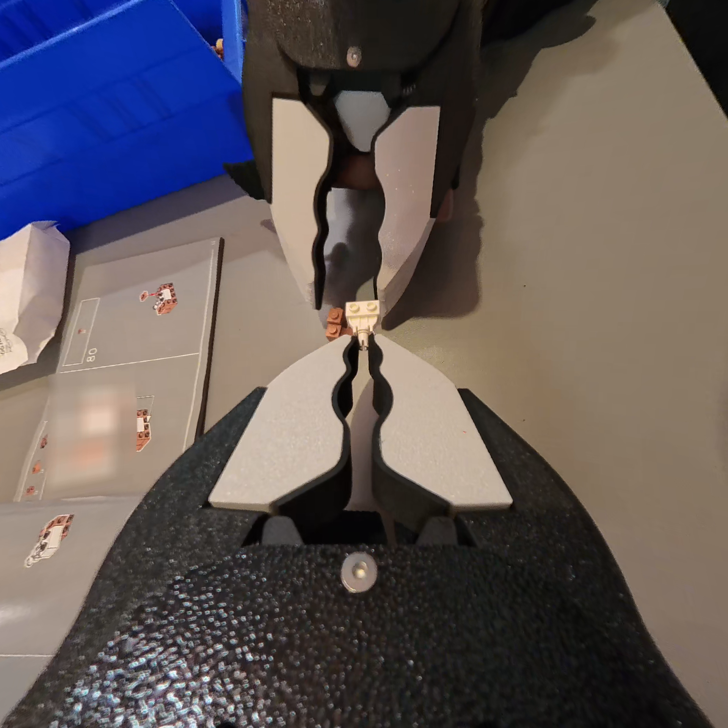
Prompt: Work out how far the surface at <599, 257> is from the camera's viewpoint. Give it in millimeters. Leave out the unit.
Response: 167

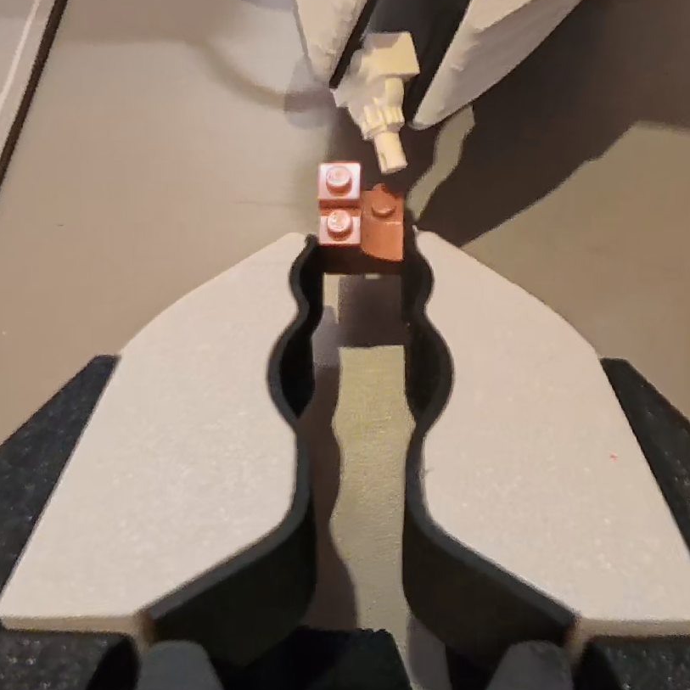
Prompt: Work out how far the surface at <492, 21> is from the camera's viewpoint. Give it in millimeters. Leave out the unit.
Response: 116

